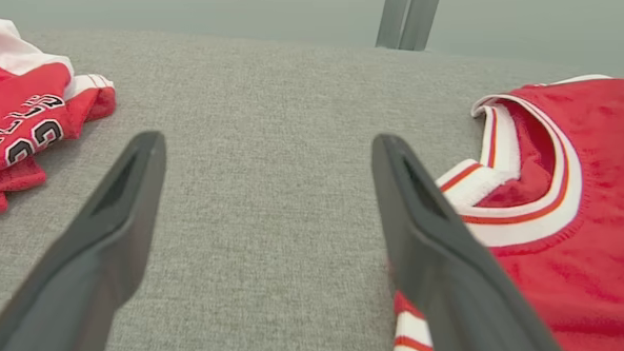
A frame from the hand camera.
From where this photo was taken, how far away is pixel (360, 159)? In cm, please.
30.8 centimeters.

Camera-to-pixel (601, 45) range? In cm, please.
79.8 centimeters.

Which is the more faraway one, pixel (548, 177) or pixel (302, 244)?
Pixel (548, 177).

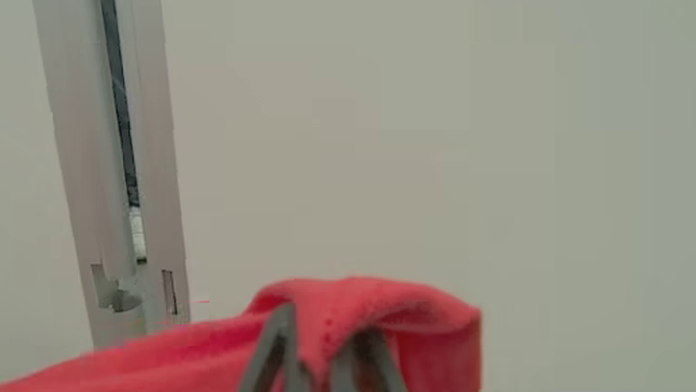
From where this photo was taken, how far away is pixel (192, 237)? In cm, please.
43.6 centimeters.

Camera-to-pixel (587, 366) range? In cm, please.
43.3 centimeters.

